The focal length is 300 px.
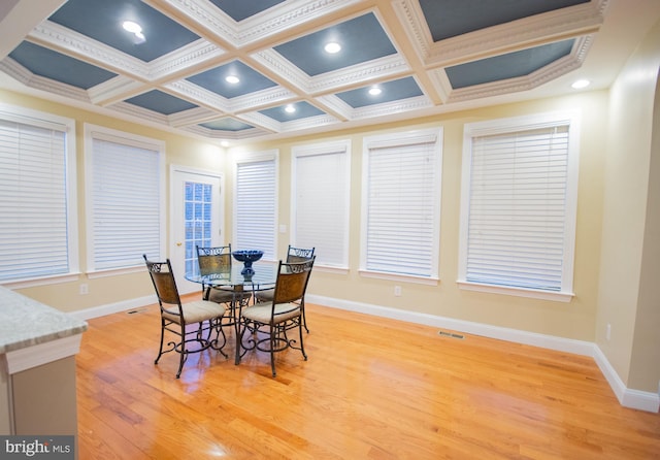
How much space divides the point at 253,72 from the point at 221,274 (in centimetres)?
204

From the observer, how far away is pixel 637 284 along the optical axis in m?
2.12

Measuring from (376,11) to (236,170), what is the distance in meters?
4.02

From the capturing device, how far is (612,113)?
276 cm

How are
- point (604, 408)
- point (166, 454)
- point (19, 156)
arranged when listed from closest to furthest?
point (166, 454)
point (604, 408)
point (19, 156)

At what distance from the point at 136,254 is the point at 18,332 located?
11.8 ft

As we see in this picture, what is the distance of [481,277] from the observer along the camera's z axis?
3473 millimetres

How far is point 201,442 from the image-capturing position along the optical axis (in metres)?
1.78

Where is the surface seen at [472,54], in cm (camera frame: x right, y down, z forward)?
(111, -136, 233)

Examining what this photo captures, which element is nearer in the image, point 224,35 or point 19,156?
point 224,35

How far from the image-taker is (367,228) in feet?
13.7

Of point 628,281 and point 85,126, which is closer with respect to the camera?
point 628,281

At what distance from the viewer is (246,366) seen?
8.84 ft

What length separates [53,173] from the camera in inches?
137

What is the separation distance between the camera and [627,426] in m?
1.98

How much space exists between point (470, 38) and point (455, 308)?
9.05ft

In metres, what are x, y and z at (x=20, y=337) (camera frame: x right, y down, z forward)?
(-1.07, 0.37, 1.04)

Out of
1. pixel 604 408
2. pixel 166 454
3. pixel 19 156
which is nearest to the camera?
pixel 166 454

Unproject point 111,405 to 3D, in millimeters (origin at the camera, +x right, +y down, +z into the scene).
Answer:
(-1515, 1221, 2092)

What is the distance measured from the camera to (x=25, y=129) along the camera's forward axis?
129 inches

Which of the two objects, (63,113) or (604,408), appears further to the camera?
(63,113)

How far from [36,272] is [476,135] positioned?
17.1 feet

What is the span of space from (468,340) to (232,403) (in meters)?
2.50
